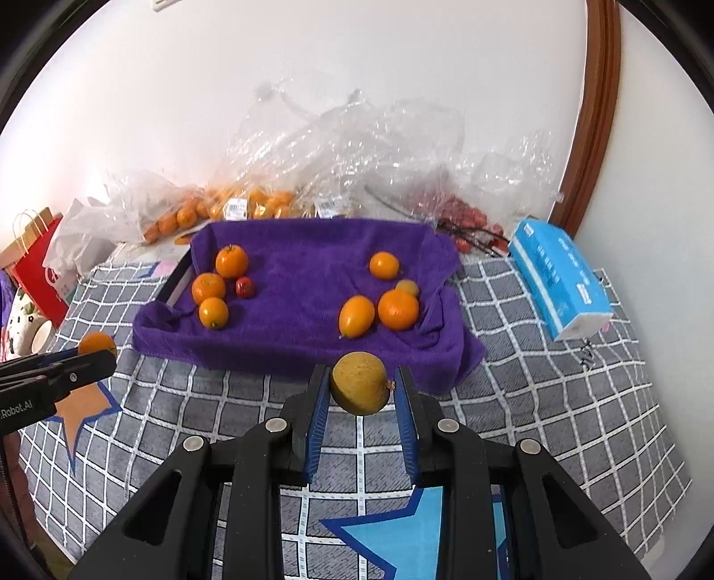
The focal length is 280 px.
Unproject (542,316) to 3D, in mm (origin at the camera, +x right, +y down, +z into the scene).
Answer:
(212, 15, 274)

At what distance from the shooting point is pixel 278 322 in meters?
0.276

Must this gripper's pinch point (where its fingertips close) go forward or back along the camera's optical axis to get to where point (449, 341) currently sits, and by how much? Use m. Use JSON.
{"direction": "forward", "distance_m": 0.101}

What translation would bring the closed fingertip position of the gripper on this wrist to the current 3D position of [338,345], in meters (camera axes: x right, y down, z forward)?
(-0.023, 0.003, 0.130)

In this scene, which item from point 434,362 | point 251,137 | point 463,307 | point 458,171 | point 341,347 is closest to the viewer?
point 434,362

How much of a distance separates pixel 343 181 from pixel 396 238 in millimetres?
108

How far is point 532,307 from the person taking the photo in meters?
0.277

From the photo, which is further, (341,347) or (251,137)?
(251,137)

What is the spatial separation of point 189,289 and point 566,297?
17.49 inches

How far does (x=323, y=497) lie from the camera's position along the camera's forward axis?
0.169m

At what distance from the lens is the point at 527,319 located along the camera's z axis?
269 mm

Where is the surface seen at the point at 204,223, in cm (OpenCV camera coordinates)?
(-29.0, -14.7, 43.1)

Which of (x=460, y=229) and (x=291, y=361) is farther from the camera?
(x=460, y=229)

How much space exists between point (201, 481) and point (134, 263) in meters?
0.470

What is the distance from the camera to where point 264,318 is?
0.916 feet

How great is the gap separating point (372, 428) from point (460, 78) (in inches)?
20.26

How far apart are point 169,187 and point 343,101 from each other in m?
0.328

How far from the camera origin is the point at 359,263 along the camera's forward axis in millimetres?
335

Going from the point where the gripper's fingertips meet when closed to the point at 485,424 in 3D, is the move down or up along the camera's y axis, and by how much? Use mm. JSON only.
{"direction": "down", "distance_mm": 65}

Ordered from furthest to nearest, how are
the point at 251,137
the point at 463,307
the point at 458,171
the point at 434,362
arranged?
the point at 458,171
the point at 251,137
the point at 463,307
the point at 434,362

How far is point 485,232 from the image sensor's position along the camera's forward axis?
14.48 inches

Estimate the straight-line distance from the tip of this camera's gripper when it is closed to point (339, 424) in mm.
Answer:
105

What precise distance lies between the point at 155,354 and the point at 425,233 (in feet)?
1.184

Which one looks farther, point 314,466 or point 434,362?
point 434,362

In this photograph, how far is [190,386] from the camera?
8.90 inches

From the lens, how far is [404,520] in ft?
0.502

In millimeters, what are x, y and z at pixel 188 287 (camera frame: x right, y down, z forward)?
(-223, -21, 304)
